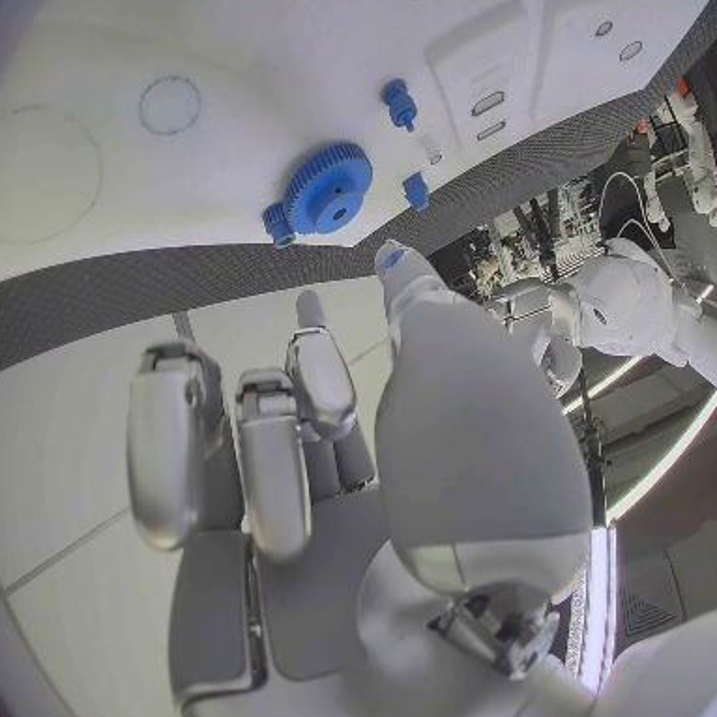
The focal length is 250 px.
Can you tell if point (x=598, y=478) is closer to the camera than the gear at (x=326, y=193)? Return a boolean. False
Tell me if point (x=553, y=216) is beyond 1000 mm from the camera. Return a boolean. False
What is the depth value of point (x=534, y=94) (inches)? It's about 4.4 in away.
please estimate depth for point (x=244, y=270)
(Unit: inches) The camera is 10.2 in from point (x=244, y=270).
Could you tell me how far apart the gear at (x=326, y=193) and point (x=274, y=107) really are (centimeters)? ~5.7 cm
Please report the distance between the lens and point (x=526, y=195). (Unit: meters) Roughly 0.411 m from the viewpoint.
